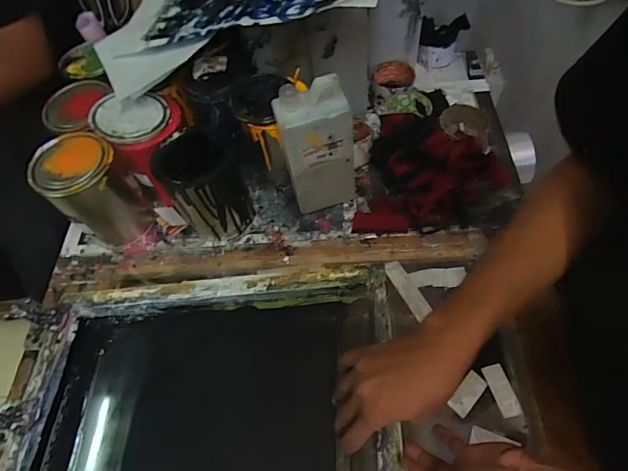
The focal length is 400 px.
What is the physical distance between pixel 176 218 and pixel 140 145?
0.130 meters

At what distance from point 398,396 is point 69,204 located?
0.496 meters

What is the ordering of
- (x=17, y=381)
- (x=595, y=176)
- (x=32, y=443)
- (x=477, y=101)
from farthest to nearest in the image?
(x=477, y=101) > (x=17, y=381) > (x=32, y=443) > (x=595, y=176)

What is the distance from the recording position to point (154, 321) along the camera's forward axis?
0.567m

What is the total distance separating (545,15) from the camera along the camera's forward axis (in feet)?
2.572

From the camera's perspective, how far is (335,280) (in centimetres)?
51.9

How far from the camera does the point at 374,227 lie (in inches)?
24.09

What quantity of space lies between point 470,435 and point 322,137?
0.411m

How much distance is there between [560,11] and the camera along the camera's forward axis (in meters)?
0.780

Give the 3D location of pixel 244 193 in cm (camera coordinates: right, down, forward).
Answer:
(-10.3, -6.4, 60.8)

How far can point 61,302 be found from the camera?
0.562 m

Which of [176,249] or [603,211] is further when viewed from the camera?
[176,249]

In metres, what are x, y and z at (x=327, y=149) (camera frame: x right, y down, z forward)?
(0.019, -0.116, 0.538)

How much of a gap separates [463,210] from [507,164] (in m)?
0.138

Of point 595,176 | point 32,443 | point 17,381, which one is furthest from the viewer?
point 17,381

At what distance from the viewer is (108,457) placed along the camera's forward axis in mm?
488

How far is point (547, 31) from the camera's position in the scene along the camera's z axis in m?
0.782

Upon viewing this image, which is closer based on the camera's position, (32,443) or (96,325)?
(32,443)

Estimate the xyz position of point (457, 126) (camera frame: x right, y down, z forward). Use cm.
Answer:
(26.0, -19.6, 70.2)

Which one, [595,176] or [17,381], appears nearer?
[595,176]

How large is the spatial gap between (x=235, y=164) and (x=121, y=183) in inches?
6.54

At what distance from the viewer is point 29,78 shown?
2.348ft

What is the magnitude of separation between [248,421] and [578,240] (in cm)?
42.5
